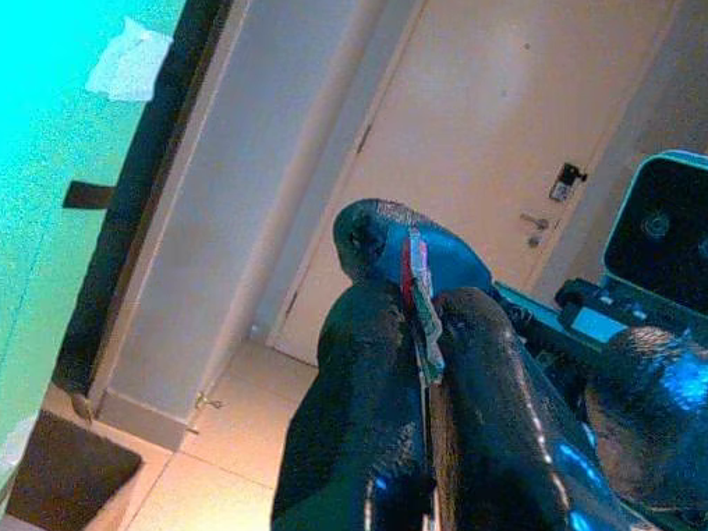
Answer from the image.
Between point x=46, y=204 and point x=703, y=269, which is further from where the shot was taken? point x=46, y=204
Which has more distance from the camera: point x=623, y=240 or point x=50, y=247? point x=50, y=247
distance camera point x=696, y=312 16.3 cm
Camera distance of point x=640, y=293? 17.3 cm
